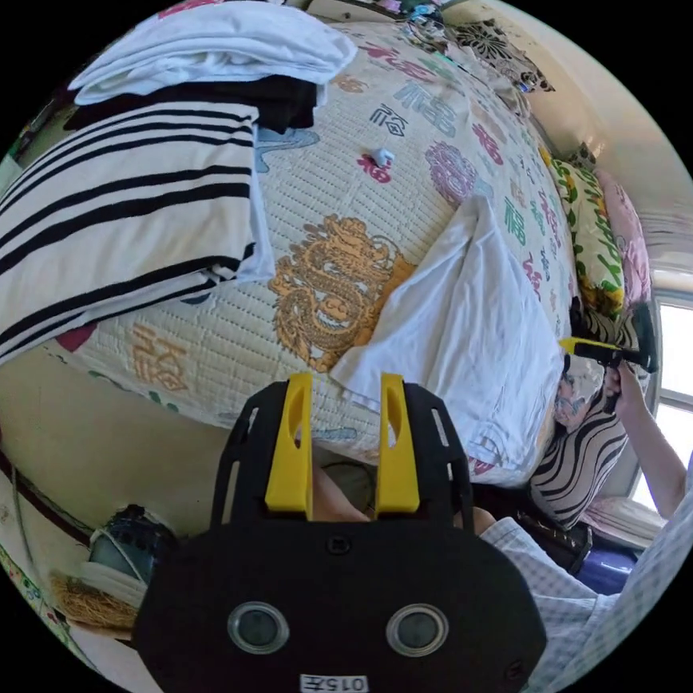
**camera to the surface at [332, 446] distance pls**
0.269 meters

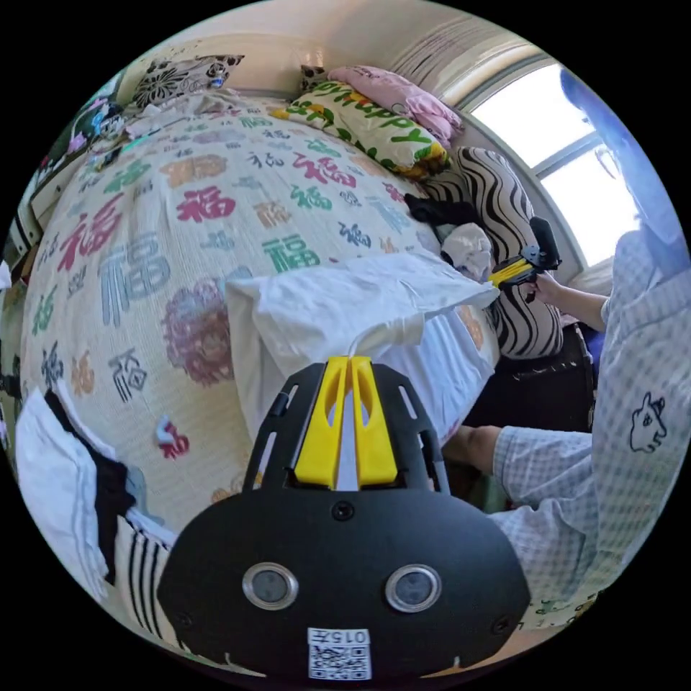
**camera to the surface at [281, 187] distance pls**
0.415 meters

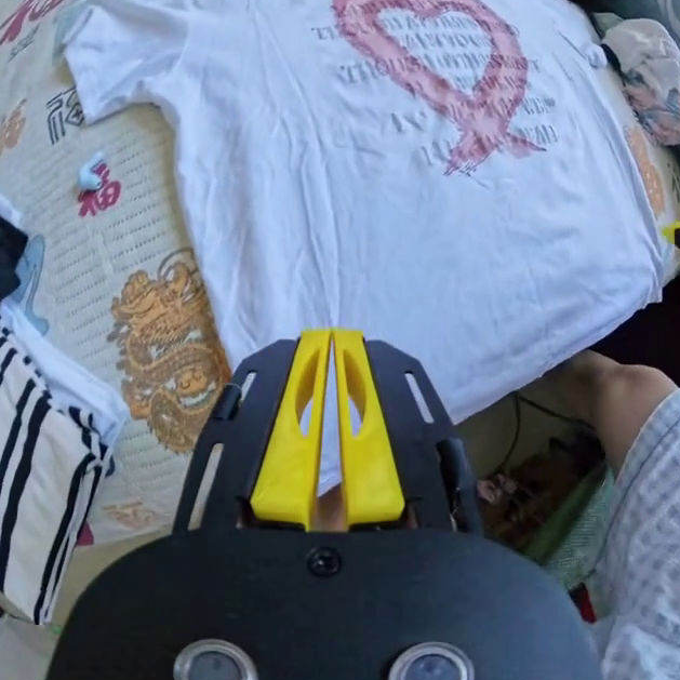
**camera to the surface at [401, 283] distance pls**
0.275 meters

